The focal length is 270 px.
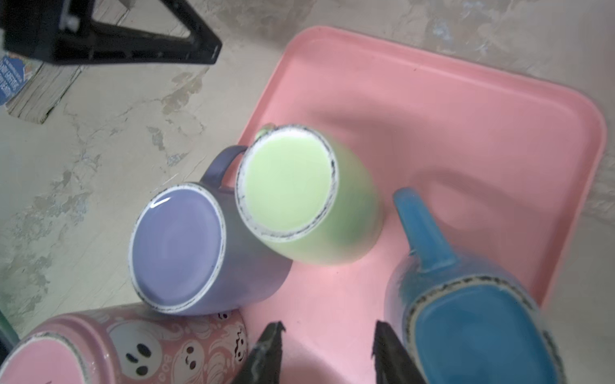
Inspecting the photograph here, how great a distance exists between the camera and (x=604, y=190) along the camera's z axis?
0.566ft

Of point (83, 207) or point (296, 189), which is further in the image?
point (83, 207)

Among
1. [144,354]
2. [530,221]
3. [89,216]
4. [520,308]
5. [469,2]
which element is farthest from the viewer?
[89,216]

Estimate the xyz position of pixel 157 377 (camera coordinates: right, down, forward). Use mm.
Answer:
(-80, 94, 156)

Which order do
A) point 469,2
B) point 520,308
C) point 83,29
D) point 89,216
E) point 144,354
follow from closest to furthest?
point 520,308, point 83,29, point 144,354, point 469,2, point 89,216

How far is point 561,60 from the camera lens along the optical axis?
7.79 inches

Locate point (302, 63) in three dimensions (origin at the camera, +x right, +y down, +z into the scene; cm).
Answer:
(-0.4, -12.3, 27.7)

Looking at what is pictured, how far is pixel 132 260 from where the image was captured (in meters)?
0.18

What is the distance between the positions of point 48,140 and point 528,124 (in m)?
0.55

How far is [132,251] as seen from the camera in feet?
0.61

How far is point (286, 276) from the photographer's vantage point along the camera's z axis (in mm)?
236

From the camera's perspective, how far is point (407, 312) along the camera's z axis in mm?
107

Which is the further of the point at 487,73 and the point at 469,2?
the point at 469,2

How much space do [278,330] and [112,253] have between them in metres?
0.30

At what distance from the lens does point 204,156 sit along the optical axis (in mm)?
299

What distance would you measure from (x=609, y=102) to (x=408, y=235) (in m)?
0.19

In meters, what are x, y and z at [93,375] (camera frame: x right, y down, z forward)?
(-0.099, 0.080, 0.137)

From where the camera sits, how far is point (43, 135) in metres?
0.40

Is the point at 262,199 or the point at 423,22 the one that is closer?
the point at 262,199

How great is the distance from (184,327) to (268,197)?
0.352ft

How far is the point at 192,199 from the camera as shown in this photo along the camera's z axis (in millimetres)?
178

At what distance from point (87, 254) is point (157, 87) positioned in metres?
0.20

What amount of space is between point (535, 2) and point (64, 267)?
0.53 m
